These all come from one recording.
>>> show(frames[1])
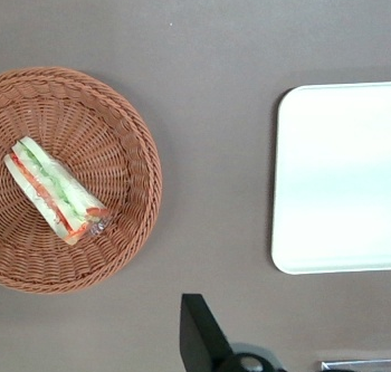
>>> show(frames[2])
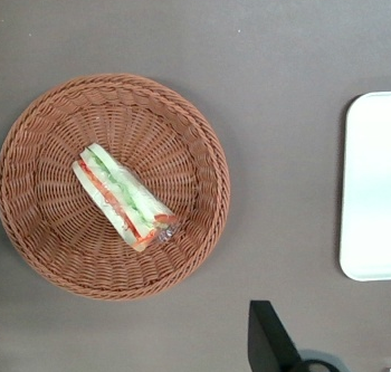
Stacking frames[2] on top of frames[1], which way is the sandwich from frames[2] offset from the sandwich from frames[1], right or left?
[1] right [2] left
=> [1]
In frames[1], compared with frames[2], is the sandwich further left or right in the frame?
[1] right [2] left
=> [2]
